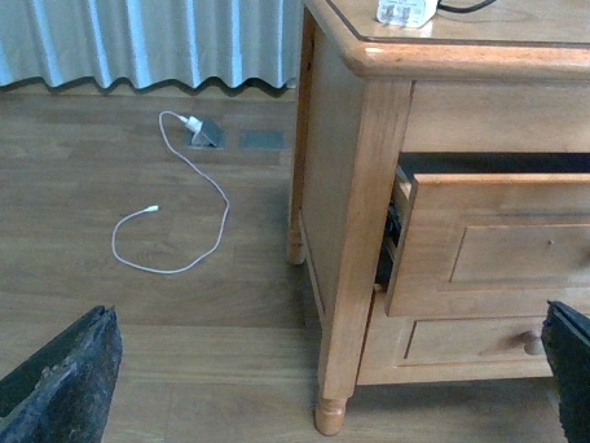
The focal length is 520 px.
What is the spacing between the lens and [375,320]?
1.781 ft

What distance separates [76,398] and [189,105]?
1.66 meters

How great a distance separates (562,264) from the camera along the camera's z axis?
1.698 feet

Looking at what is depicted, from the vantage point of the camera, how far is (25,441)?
6.9 centimetres

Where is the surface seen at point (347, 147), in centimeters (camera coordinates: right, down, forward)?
(4.7, -6.7, 46.6)

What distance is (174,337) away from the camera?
2.665 ft

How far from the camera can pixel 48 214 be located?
108.8 centimetres

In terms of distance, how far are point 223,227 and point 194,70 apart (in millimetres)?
832

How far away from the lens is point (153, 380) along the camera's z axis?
0.74 meters

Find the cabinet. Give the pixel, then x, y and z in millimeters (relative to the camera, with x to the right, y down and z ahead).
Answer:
(344, 228), at (45, 7, 474)

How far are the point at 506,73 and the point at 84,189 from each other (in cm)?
102.0

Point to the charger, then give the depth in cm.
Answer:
[408,5], 39.8 cm

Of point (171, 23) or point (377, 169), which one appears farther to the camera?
point (171, 23)

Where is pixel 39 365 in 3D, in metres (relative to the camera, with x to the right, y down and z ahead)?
(-0.039, 0.022, 0.076)

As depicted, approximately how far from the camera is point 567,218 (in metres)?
0.49

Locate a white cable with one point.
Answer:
[153,207]

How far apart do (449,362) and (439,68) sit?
0.35 m

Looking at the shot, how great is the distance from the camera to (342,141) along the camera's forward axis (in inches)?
19.21

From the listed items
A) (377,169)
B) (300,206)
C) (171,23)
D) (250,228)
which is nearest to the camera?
(377,169)

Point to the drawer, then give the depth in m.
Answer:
(531, 245), 0.499 m

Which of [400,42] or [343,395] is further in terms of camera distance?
[343,395]
